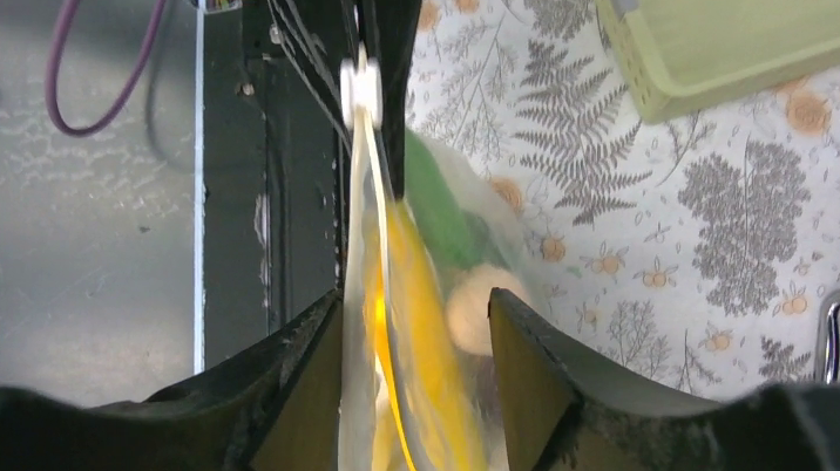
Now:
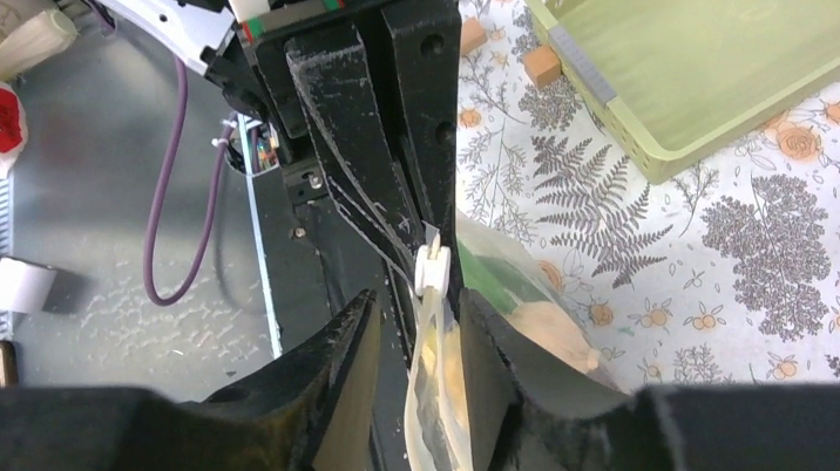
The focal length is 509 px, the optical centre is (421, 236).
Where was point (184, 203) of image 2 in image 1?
[120, 27]
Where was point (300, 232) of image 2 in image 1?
[249, 89]
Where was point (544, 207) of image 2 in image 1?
[523, 123]
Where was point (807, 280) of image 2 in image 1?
[769, 260]
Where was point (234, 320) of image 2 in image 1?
[156, 172]
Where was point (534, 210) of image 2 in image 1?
[511, 123]
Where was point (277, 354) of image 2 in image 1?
[198, 218]
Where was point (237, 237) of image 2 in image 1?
[175, 80]
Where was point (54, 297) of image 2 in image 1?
out of view
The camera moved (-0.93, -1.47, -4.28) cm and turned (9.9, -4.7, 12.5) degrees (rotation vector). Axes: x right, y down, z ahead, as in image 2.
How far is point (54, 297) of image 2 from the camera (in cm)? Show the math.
Same point in image 1: out of view, so can't triangulate
Estimated depth: about 58.8 cm
